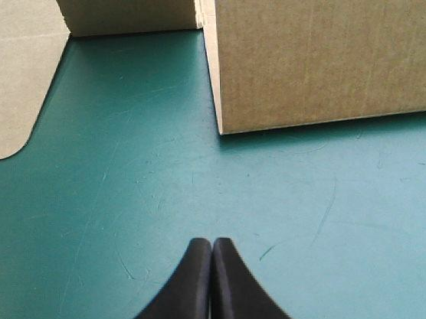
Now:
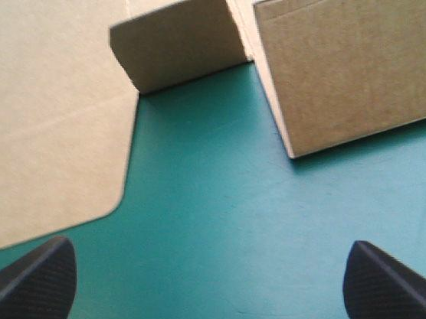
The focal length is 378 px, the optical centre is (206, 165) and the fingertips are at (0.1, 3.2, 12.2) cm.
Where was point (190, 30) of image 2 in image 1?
out of view
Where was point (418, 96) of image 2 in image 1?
[350, 96]
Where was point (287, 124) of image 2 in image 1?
[224, 99]
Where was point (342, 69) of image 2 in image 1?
[288, 53]
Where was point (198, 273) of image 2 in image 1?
[98, 235]
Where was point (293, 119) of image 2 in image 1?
[231, 95]
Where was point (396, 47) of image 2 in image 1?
[342, 43]
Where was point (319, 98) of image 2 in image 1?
[260, 78]
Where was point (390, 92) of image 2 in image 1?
[326, 86]
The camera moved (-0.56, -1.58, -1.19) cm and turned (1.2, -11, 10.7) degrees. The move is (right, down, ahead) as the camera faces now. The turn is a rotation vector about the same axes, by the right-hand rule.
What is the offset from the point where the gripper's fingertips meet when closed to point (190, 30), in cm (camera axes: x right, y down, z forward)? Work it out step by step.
Match in image 1: out of view, so can't triangulate
Estimated depth: about 25.8 cm
Right of the camera = (x - centre x) * depth / focal length = (190 - 206) * 25.8 / 378 = -1.1 cm
Down from the camera = (y - centre y) * depth / focal length = (30 - 165) * 25.8 / 378 = -9.2 cm
Offset = (right, down, depth) - fingertips = (-1.1, -9.2, 25.8) - (0.1, 3.2, 12.2) = (-1.2, -12.4, 13.6) cm
Between the fingers? no
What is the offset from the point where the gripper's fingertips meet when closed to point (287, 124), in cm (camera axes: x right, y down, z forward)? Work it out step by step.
Match in image 1: (224, 99)
Lens distortion: small
With the camera's turn undone = (224, 99) rotated by (-1.2, 11, -10.7) degrees = (285, 96)
Parallax in y = 96 - 124 = -28 px
Pixels from centre = 96 - 165 = -69 px
Depth = (focal length * move down - pixels from centre * move ahead) / parallax = (378 * (-1.58) - (-69) * (-1.19)) / (-28) = (-597.24 - 82.11) / (-28) = -679.35 / (-28) = 24.3 cm
Right of the camera = (x - centre x) * depth / focal length = (287 - 206) * 24.3 / 378 = 5.2 cm
Down from the camera = (y - centre y) * depth / focal length = (124 - 165) * 24.3 / 378 = -2.6 cm
Offset = (right, down, depth) - fingertips = (5.2, -2.6, 24.3) - (0.1, 3.2, 12.2) = (5.1, -5.8, 12.1) cm
Between the fingers? no
